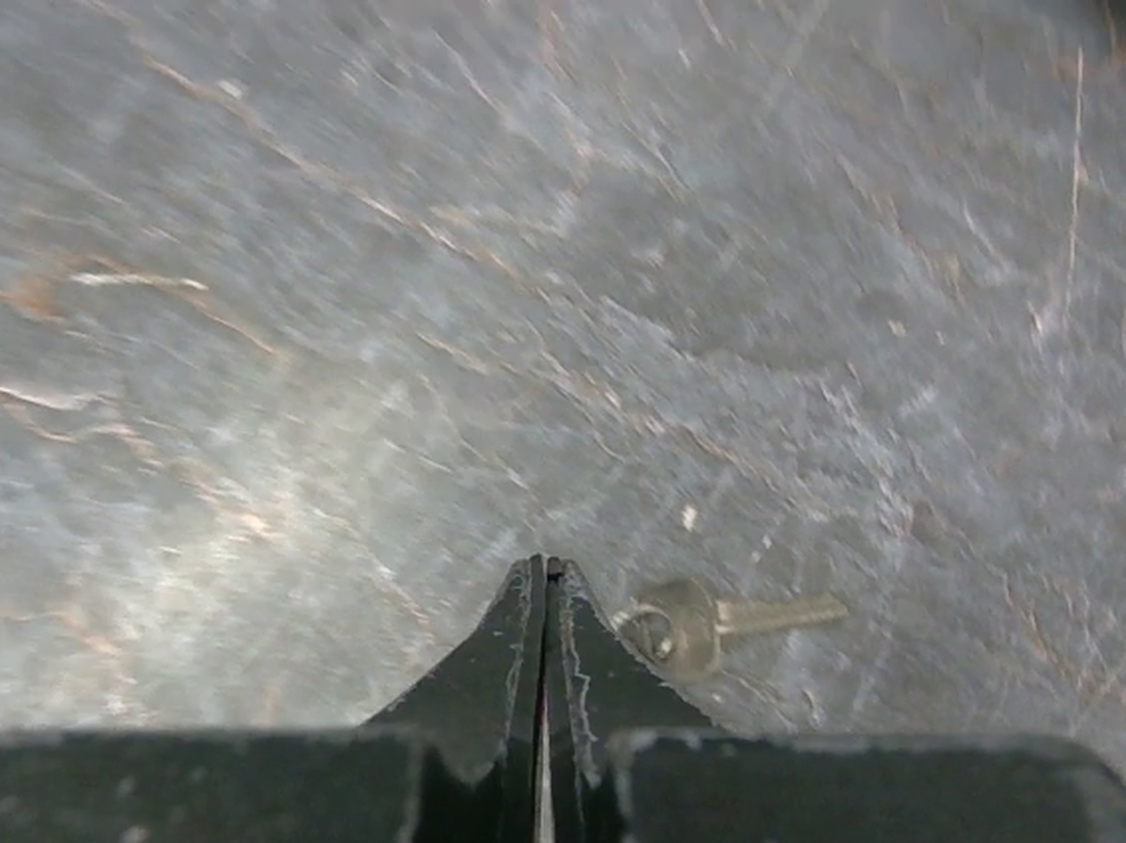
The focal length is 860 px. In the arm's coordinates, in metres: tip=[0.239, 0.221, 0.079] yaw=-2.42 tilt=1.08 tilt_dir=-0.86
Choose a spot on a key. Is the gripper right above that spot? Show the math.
Key: at (679, 625)
Spot straight below the gripper: (544, 597)
Gap right in the picture: about 0.033 m
Gap up in the picture: about -0.006 m
Picture right, in the arm's axes = (cos(yaw), sin(yaw)) = (cos(-2.42), sin(-2.42)) = (-0.751, -0.661)
Picture up, in the arm's axes = (-sin(yaw), cos(yaw)) = (0.661, -0.751)
Move = gap right * picture right + gap up * picture up = 0.033 * (-0.751, -0.661) + (-0.006) * (0.661, -0.751) = (-0.029, -0.017) m
Target = tip + move = (0.239, 0.221) + (-0.029, -0.017) = (0.210, 0.204) m
Length of the move = sqrt((-0.029)^2 + (-0.017)^2) = 0.034 m
Lined up (within 0.02 m)? 0.034 >= 0.02, so no
